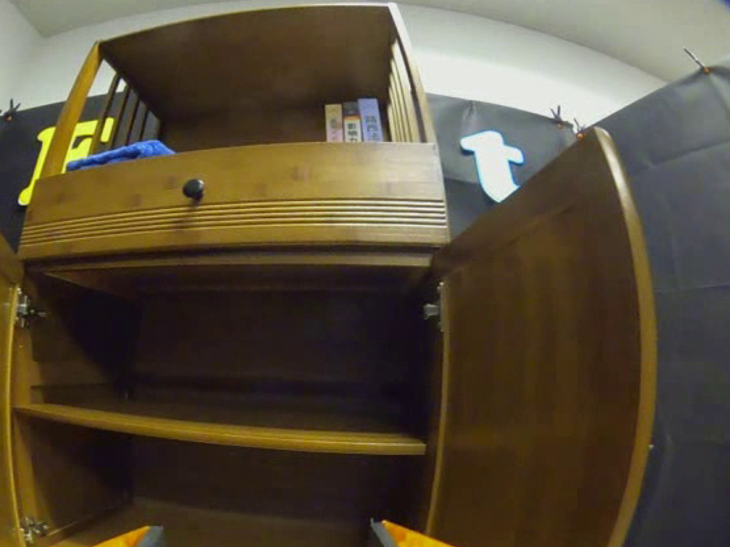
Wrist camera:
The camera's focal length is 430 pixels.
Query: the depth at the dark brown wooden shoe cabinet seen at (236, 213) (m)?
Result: 0.460
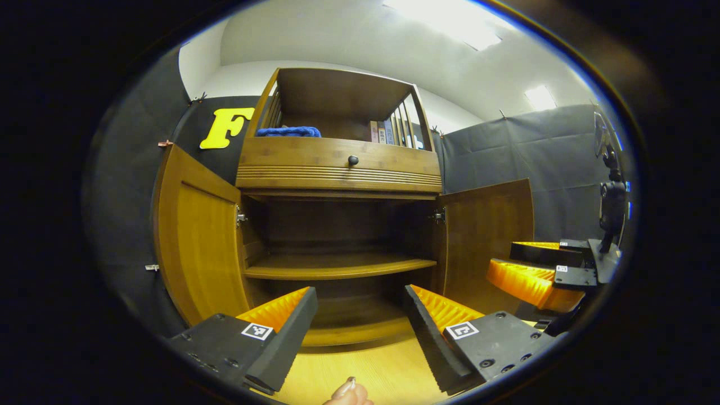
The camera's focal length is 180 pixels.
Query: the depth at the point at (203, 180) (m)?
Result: 0.196
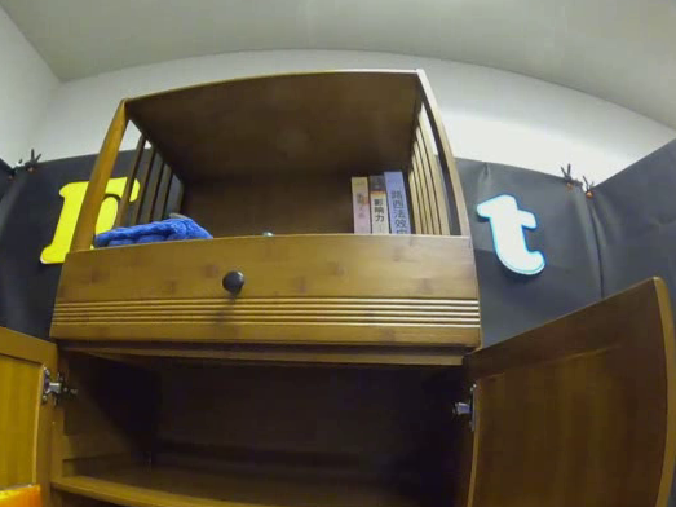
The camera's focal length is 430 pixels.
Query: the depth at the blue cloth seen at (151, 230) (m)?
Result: 0.576
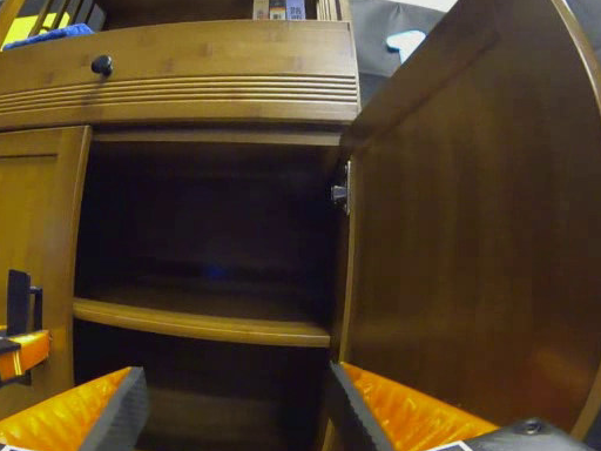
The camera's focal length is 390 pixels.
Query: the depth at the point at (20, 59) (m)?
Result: 0.356
